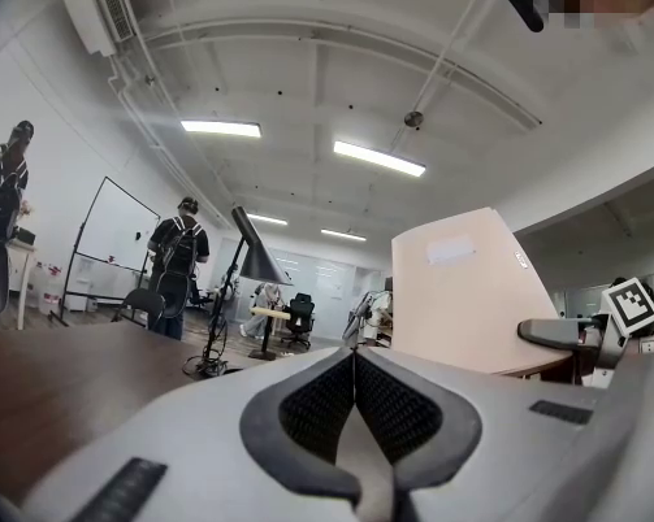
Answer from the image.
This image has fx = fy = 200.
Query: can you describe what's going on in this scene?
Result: it's a big white room with strip lights on the ceiling, seen from just behind a gripper. there's a brown table with a black desk lamp near it, and a whiteboard on a stand further back. a couple of people wearing dark clothes and harness-like straps are standing on the left side.
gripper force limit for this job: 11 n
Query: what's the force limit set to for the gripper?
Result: 11 n
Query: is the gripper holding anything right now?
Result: no, there's nothing between its fingers.
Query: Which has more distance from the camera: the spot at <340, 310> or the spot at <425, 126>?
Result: the spot at <340, 310>
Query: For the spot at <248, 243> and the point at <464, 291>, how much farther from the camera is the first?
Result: ~33 centimetres
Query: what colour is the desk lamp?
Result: black
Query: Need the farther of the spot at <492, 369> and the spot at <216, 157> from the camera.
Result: the spot at <216, 157>
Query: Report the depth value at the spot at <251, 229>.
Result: ~61 centimetres
